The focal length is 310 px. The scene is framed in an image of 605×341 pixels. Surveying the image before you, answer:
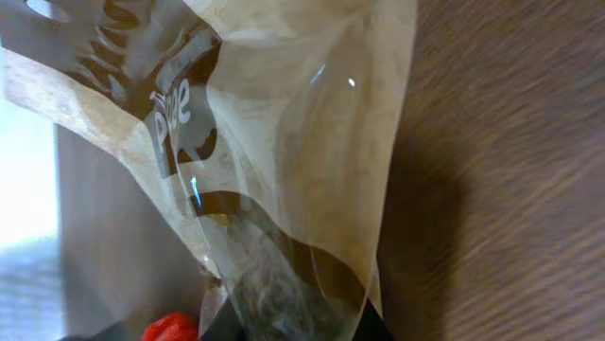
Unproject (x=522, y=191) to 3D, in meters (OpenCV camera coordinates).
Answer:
(0.058, 0.006, 0.079)

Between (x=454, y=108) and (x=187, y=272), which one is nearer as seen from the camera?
(x=454, y=108)

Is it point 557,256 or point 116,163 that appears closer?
point 557,256

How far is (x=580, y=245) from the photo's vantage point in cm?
7.4

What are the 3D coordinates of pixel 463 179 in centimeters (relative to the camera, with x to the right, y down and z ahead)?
(4.7, 0.3, 8.7)

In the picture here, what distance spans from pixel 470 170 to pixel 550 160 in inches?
0.70

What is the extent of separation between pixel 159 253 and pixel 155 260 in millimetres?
14

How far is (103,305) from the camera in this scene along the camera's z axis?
0.364 meters

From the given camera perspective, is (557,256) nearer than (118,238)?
Yes

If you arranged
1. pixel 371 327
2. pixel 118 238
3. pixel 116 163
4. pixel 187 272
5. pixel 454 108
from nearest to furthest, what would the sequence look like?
pixel 371 327 → pixel 454 108 → pixel 187 272 → pixel 116 163 → pixel 118 238

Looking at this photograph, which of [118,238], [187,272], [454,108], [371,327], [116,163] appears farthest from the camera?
[118,238]

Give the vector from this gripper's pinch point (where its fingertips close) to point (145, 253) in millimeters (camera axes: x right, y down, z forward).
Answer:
(-126, 33, 154)

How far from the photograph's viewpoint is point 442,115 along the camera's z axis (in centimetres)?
8.6

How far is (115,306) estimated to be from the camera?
33.6 centimetres

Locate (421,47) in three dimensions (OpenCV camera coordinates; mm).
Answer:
(34, -34, 86)

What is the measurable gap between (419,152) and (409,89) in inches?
0.74

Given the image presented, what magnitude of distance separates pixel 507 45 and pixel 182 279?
221mm

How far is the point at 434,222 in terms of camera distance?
0.311ft

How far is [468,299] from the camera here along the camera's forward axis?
0.307 feet

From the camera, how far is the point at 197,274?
19.8cm

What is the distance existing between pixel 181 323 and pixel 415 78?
0.195 metres

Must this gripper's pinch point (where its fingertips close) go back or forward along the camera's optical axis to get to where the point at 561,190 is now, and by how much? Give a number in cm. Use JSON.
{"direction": "back", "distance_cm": 2.1}

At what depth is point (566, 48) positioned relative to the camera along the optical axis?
67 millimetres

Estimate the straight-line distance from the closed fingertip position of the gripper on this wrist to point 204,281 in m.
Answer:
0.122

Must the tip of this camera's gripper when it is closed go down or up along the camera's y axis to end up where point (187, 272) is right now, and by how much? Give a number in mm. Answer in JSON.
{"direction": "down", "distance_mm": 34}

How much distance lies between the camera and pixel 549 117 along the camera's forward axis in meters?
0.072
